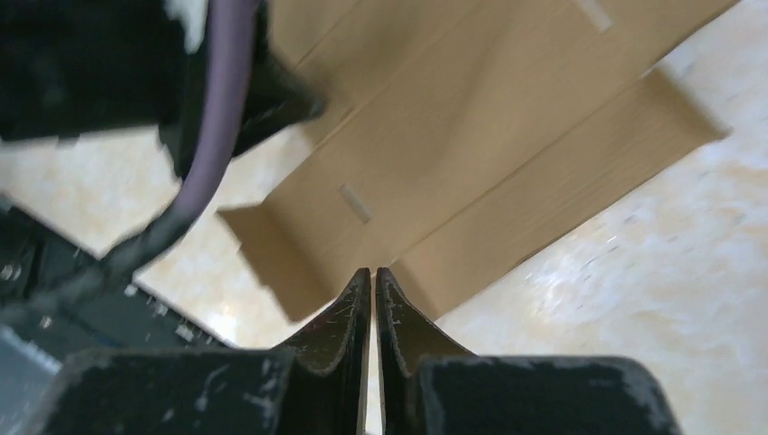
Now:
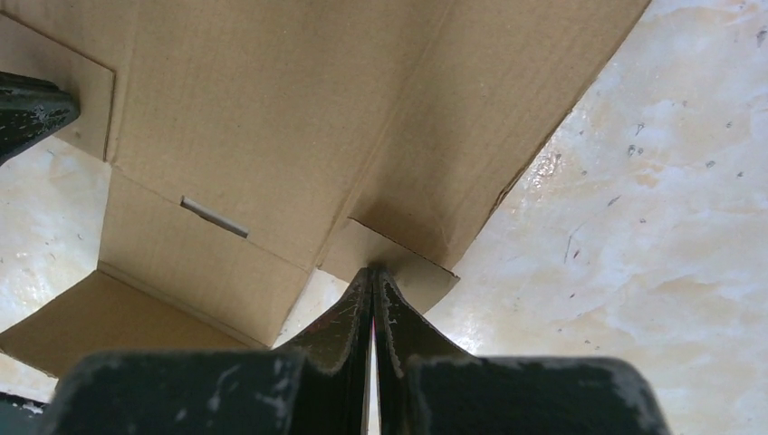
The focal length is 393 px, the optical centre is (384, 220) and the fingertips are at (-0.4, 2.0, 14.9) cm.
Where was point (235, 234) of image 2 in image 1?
[359, 218]
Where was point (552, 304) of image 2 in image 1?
[566, 310]
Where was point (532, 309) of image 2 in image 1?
[551, 311]
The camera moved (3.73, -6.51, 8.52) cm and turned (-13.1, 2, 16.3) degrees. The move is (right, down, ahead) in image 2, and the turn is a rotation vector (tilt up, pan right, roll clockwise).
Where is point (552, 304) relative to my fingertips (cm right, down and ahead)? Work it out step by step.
Match in image 1: (566, 310)
Lens distortion: small
Without the rotation = (566, 310) rotated by (13.1, -2, -16.3) degrees = (553, 168)
Shift in y = 168 − 304 = -136 px
Pixels from centre = 168 − 220 = -52 px
Depth = (focal length × move down − pixels from centre × move ahead) / shift = (393 × (-6.51) − (-52) × 8.52) / (-136) = (-2558.43 − (-443.04)) / (-136) = -2115.39 / (-136) = 15.6 cm
Right of the camera = (x − centre x) × depth / focal length = (552 − 384) × 15.6 / 393 = 6.7 cm
Down from the camera = (y − centre y) × depth / focal length = (304 − 220) × 15.6 / 393 = 3.3 cm
From the fingertips = (right, down, depth) − fingertips = (6.7, 3.3, 15.6) − (-0.4, 2.0, 14.9) = (7.1, 1.3, 0.7) cm
Between the fingers? no
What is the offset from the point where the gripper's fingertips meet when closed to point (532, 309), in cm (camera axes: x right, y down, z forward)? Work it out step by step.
Match in image 1: (551, 311)
Lens distortion: small
Without the rotation = (551, 311) rotated by (13.1, -2, -16.3) degrees = (539, 173)
Shift in y = 173 − 309 = -136 px
Pixels from centre = 173 − 220 = -47 px
Depth = (focal length × move down − pixels from centre × move ahead) / shift = (393 × (-6.51) − (-47) × 8.52) / (-136) = (-2558.43 − (-400.44)) / (-136) = -2157.99 / (-136) = 15.9 cm
Right of the camera = (x − centre x) × depth / focal length = (532 − 384) × 15.9 / 393 = 6.0 cm
Down from the camera = (y − centre y) × depth / focal length = (309 − 220) × 15.9 / 393 = 3.6 cm
From the fingertips = (right, down, depth) − fingertips = (6.0, 3.6, 15.9) − (-0.4, 2.0, 14.9) = (6.4, 1.6, 1.0) cm
Between the fingers? no
